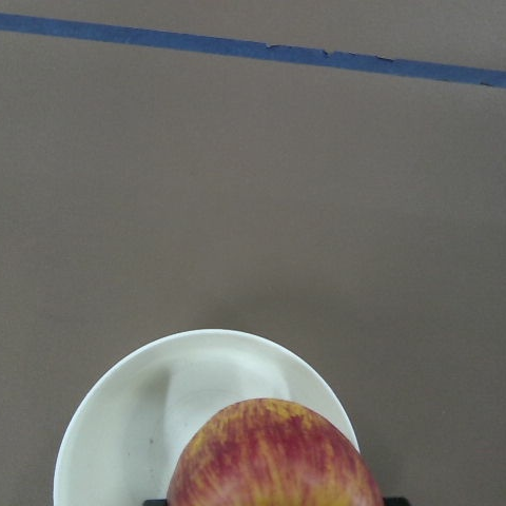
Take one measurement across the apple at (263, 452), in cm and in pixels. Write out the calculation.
True size ~ 5.4 cm
Opposite edges: (182, 452), (357, 452)
Apparent size = 357 - 182 = 175 px
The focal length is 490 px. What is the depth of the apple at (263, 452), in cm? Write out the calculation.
Distance = focal length * true size / apparent size = 490 * 5.4 / 175 = 15.1 cm
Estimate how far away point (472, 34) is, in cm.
26.8
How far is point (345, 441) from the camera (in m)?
0.15
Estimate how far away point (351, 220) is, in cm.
25.3
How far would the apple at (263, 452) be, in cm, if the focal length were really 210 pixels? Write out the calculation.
Distance = focal length * true size / apparent size = 210 * 5.4 / 175 = 6.5 cm
